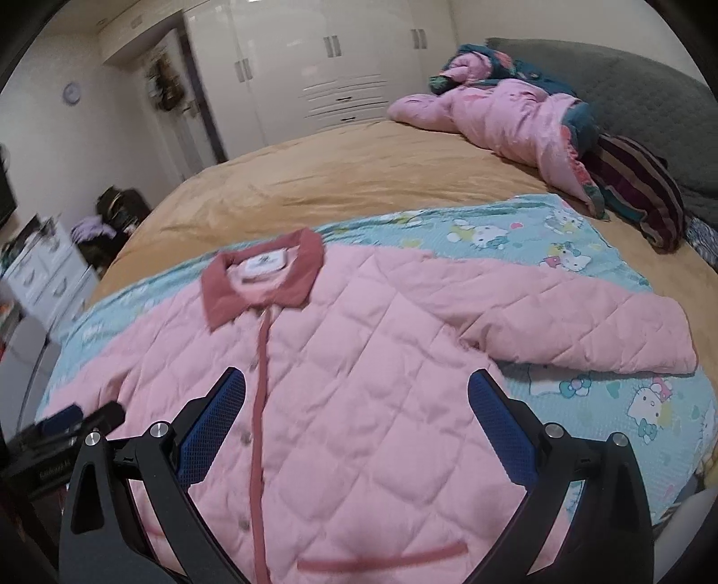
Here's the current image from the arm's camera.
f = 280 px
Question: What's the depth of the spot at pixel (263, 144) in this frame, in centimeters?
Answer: Roughly 220.5 centimeters

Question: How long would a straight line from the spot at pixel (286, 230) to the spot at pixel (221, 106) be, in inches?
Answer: Roughly 89.6 inches

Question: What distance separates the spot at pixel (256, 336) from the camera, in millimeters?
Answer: Roughly 348 millimeters

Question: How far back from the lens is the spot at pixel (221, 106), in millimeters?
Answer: Roughly 1841 millimeters

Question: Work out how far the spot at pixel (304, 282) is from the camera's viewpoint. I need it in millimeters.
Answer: Roughly 400 millimeters

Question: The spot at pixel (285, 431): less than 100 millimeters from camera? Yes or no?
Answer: No

